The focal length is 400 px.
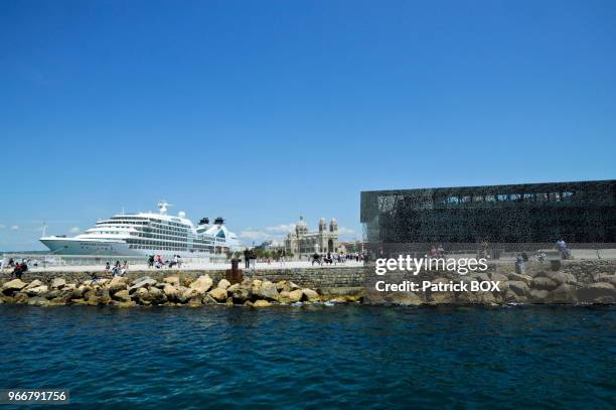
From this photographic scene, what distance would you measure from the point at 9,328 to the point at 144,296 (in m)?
7.96

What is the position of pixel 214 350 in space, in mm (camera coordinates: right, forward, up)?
(-3545, 15086, -5519)

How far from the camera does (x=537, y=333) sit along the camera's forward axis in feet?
54.2

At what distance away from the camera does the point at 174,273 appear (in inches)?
1238

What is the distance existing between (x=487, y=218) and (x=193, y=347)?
3815 centimetres

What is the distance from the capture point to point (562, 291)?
2445 cm

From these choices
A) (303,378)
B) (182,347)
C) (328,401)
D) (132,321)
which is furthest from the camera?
(132,321)

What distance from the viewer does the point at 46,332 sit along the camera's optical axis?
61.0ft

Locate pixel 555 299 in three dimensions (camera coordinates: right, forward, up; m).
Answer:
(15.24, 24.44, -5.84)

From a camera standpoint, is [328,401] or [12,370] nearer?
[328,401]

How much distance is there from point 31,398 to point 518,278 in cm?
2584

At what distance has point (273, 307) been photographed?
80.3ft

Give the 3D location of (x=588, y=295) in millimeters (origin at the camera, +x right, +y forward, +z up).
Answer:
(17281, 24422, -5584)

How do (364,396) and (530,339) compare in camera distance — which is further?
(530,339)

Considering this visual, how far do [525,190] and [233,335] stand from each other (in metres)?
37.1

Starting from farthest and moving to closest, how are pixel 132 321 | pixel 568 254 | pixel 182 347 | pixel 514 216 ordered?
pixel 514 216 → pixel 568 254 → pixel 132 321 → pixel 182 347

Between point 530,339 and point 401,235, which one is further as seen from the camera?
point 401,235

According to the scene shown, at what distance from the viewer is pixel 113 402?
1009 centimetres

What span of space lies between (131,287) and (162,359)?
52.1ft

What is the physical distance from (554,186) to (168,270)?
3841 cm

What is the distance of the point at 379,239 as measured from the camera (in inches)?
1909

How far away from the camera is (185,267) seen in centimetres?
3612

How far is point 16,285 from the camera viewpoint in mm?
30828
